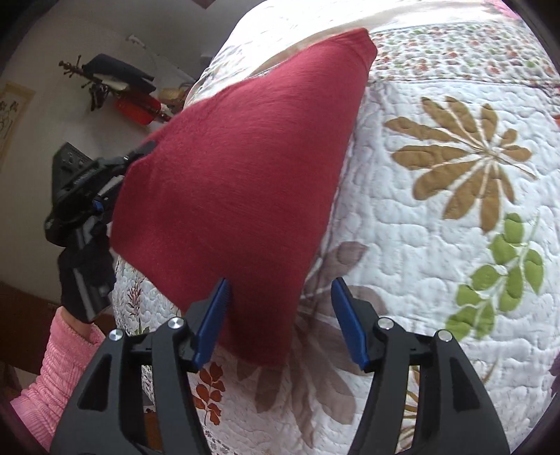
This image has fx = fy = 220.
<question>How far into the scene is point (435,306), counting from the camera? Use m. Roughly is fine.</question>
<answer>Approximately 0.11 m.</answer>
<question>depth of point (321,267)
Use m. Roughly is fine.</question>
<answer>Approximately 0.17 m.</answer>
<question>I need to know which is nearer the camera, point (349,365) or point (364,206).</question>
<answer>Point (349,365).</answer>
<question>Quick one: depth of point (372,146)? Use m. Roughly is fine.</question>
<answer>Approximately 0.18 m.</answer>
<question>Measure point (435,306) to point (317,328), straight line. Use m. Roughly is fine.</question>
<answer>Approximately 0.09 m.</answer>
